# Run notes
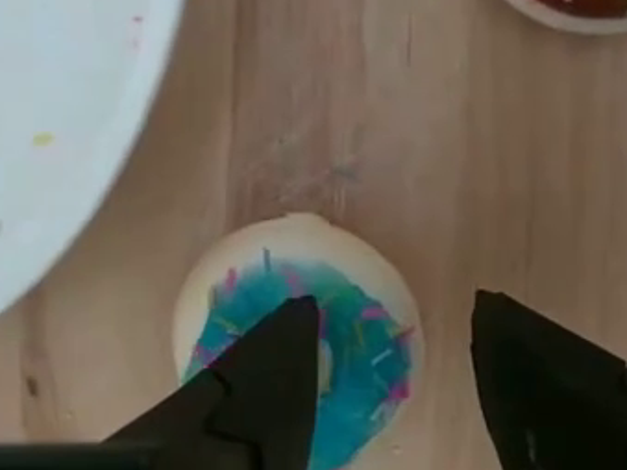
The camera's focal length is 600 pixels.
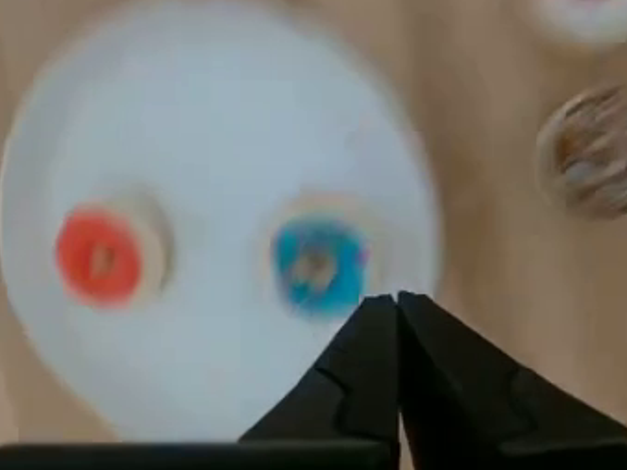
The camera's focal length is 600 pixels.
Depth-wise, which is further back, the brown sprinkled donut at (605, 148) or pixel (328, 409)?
The brown sprinkled donut at (605, 148).

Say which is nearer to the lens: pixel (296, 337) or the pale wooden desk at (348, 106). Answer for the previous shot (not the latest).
Pixel (296, 337).

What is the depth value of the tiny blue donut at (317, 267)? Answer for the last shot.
10.0 in.

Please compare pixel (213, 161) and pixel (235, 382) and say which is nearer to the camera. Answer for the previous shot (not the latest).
Pixel (235, 382).

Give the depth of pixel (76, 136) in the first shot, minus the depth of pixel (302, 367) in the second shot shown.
-5.9 in.

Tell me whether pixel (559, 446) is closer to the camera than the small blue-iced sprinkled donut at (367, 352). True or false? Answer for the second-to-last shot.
True.

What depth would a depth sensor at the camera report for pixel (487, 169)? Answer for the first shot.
4.7 in.

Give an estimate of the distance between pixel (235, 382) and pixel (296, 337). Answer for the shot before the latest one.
0.6 in.

